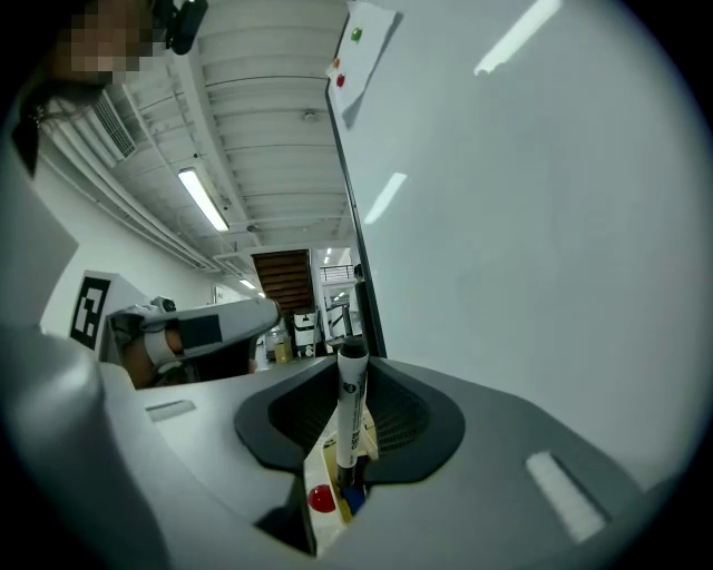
Depth estimate for the black cap near [352, 347], please. About 9 cm.
Taking the spot at [234, 144] as the reference, how far behind it is the spot at [305, 182] in depth? About 69 cm.
Which is farther from the spot the photo was taken from, the spot at [301, 272] or the spot at [243, 168]? The spot at [301, 272].
Is the distance from the camera to the spot at [326, 177] greater than the distance to the spot at [281, 167]? (Y/N) Y.
I'd like the distance from the camera to the spot at [227, 200]. About 148 cm.
